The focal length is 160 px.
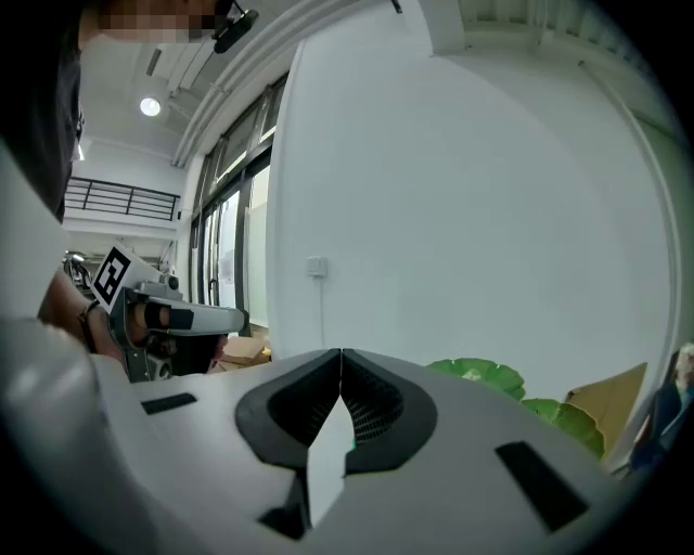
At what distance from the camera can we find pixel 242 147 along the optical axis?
7.097ft

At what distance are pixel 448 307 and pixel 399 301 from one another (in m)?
0.17

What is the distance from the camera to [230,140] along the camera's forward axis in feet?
8.49

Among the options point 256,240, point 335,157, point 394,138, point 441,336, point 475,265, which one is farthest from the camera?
point 256,240

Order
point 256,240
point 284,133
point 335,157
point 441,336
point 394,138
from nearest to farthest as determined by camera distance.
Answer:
point 441,336, point 394,138, point 335,157, point 284,133, point 256,240

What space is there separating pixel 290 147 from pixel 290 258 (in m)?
0.74

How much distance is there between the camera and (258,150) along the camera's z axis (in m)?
1.52

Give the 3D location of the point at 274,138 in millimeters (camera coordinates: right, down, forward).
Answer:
(-498, -973, 964)

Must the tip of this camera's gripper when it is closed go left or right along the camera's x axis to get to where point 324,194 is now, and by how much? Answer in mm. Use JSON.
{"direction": "left", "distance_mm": 79}

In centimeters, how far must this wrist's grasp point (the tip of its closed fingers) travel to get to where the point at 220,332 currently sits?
12.0

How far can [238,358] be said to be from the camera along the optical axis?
73.8 cm

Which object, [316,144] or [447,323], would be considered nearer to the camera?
[447,323]

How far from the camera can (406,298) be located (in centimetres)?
56.1

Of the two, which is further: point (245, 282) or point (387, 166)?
point (245, 282)

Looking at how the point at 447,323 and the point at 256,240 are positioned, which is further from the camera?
the point at 256,240

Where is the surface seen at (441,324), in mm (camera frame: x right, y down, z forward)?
(339, 186, 497)

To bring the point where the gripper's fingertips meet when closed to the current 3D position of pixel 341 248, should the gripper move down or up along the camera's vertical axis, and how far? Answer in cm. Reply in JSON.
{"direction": "up", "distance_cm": 14.6}

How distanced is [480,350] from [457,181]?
59.1cm

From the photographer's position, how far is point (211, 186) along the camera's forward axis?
2207 millimetres

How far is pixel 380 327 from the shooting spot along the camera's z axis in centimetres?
60.5

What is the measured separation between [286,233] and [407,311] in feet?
2.32

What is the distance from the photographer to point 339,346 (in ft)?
2.25

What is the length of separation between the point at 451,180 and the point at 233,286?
222.0cm

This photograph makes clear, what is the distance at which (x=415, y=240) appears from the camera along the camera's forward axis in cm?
54.7

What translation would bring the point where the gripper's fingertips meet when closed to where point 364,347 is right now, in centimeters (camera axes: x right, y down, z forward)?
(9.8, 26.3, 52.6)

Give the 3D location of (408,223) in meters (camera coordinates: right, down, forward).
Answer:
(0.238, -0.169, 0.561)

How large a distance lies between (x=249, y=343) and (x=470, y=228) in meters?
1.21
